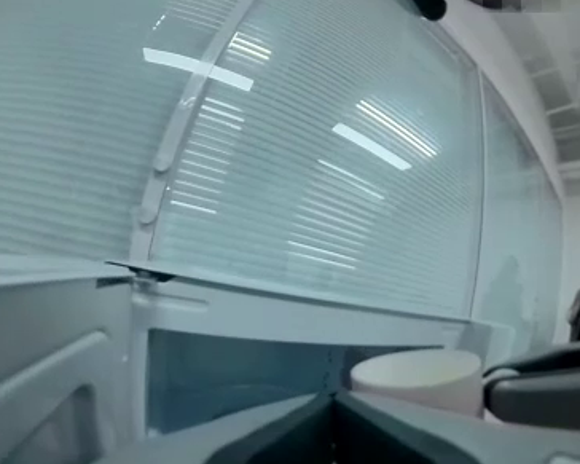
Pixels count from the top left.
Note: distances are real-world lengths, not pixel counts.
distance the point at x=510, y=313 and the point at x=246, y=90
Between the point at x=510, y=313 and the point at x=246, y=90, the distance is 1.653 meters.
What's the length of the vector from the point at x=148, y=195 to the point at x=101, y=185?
The distance of the point at x=148, y=195 from the point at x=101, y=185 is about 0.093 meters.
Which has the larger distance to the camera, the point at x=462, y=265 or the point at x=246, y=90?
Of the two, the point at x=462, y=265 and the point at x=246, y=90, the farther is the point at x=462, y=265.
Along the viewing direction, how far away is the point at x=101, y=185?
The point at x=101, y=185 appears at a camera distance of 0.390 meters.
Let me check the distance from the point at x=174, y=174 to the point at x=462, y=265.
In the real scene, the point at x=174, y=174 and the point at x=462, y=265 are separated by 0.977 meters, point to point.
